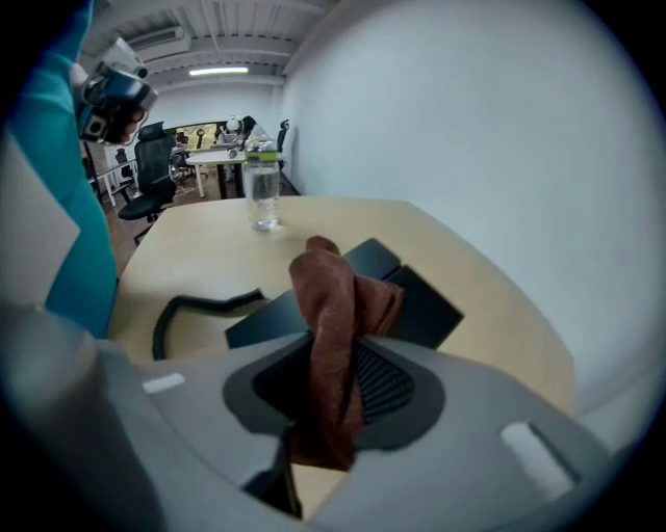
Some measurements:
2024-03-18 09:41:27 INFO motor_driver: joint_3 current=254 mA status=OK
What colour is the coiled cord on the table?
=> Black
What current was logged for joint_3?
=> 254 mA
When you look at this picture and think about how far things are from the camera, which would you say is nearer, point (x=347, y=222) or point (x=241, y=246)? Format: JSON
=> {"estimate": "point (x=241, y=246)"}
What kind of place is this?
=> It is an indoor office or workspace with desks and chairs.
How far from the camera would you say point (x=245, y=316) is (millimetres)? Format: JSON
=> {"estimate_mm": 173}
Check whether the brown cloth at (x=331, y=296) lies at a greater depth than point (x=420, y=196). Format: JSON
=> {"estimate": false}
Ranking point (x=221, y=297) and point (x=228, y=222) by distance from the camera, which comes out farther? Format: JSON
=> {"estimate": "point (x=228, y=222)"}
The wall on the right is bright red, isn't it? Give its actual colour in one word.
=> White
